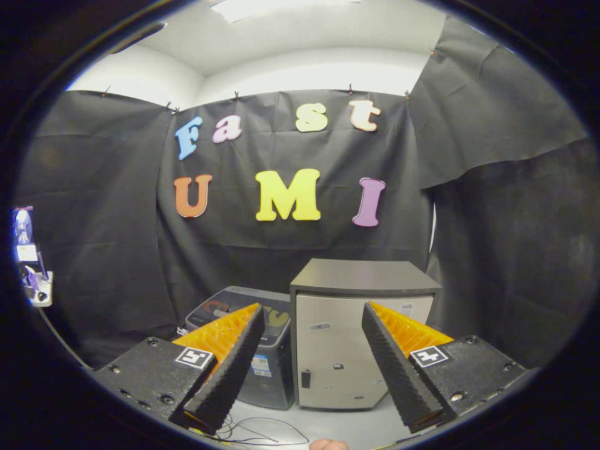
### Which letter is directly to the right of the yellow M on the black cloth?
The purple letter I is directly to the right of the yellow M.

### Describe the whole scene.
A two-jawed gripper with orange and black fingers reaches into a space hung with black cloth. Colourful letters on the cloth spell "Fast UMI". Below them, a grey cabinet and a dark case stand on a pale floor, with some thin cables lying nearby.

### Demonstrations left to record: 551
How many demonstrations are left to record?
There are 551 demonstrations left to record.

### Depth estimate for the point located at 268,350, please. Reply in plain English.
Roughly 19.9 in.

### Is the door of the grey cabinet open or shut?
Shut

